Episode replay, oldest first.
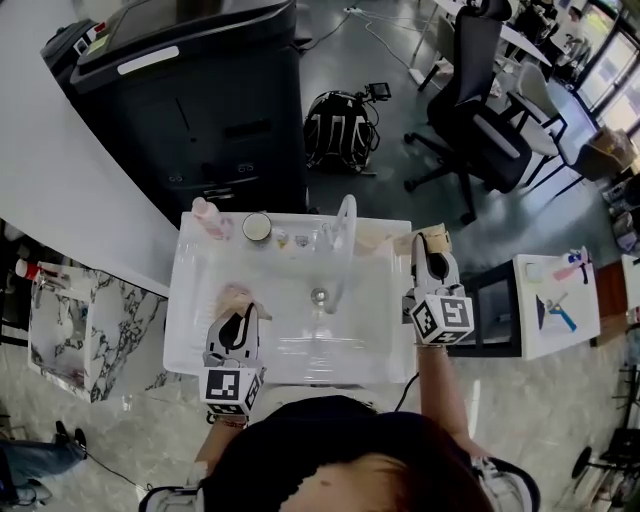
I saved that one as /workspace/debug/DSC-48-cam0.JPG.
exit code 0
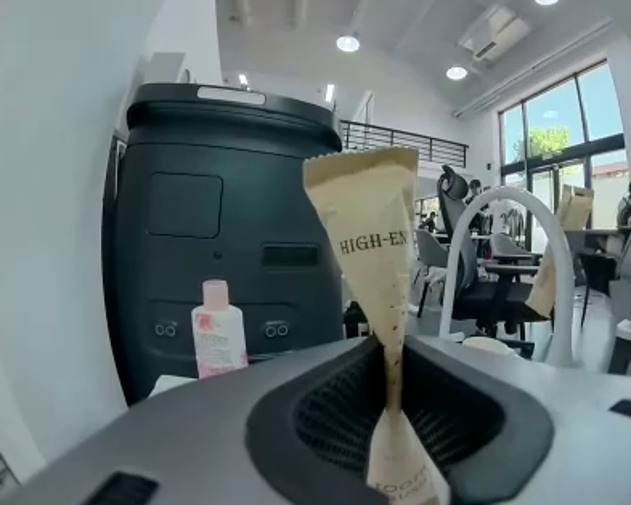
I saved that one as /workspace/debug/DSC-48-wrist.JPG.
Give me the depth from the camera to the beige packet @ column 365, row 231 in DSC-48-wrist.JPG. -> 0.10 meters, roughly.
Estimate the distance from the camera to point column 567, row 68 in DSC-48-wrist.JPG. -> I'd say 2.12 meters.
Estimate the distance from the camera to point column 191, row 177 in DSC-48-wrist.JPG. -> Point column 191, row 177 in DSC-48-wrist.JPG sits about 0.47 meters away.
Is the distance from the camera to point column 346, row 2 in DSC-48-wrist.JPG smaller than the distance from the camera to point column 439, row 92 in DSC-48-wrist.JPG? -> yes
